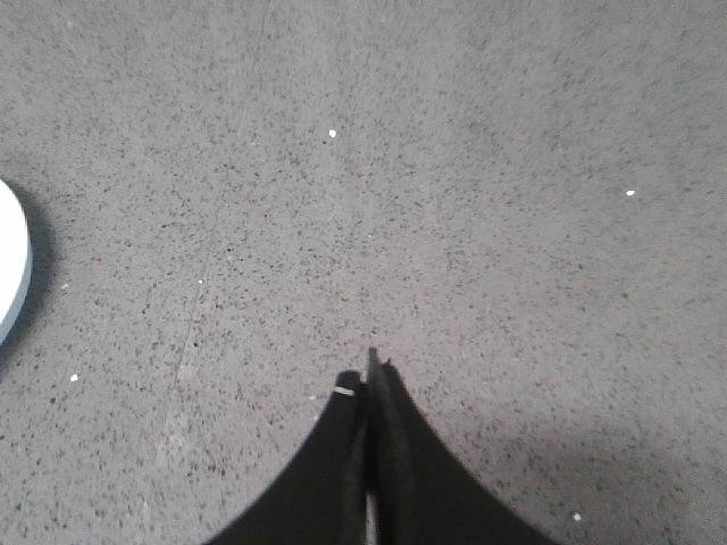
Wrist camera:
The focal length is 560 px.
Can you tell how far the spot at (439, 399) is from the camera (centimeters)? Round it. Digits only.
28
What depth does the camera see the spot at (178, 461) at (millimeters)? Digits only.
273
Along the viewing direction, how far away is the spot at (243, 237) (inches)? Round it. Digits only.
13
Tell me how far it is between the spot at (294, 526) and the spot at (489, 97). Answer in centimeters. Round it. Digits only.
37
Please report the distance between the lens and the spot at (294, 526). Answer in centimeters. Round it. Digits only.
6
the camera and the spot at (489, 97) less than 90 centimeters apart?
Yes
